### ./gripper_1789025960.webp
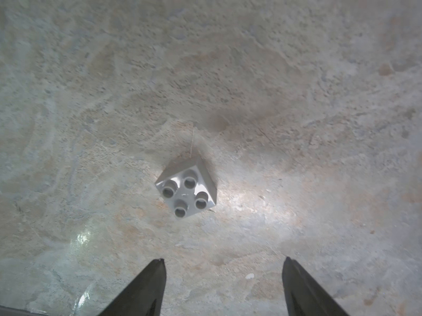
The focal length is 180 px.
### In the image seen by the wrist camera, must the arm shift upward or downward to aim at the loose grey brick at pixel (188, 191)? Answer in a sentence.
Go up.

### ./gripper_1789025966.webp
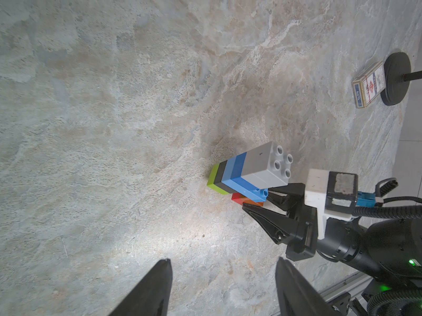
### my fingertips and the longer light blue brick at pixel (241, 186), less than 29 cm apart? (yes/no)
yes

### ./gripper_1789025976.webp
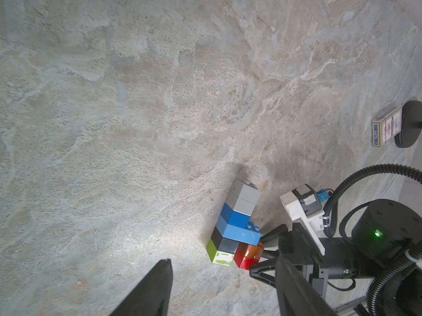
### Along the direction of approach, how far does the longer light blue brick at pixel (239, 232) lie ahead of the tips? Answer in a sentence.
It's 12.6 cm.

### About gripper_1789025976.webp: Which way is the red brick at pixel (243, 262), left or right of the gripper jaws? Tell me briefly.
Going by the photo, right.

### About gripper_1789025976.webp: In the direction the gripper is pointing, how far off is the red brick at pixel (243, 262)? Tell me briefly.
Looks like 11.3 cm.

